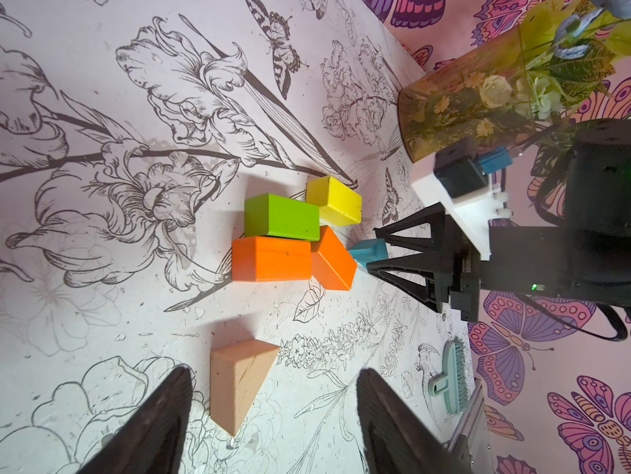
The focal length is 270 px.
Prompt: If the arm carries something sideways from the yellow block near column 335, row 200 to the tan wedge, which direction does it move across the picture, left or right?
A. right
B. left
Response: B.

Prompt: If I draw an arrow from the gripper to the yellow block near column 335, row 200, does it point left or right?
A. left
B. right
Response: B.

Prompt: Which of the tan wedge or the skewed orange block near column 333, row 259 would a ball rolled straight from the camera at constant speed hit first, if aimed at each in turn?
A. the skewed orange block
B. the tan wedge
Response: B.

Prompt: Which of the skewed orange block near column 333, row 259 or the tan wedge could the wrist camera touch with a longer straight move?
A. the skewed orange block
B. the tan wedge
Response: A.

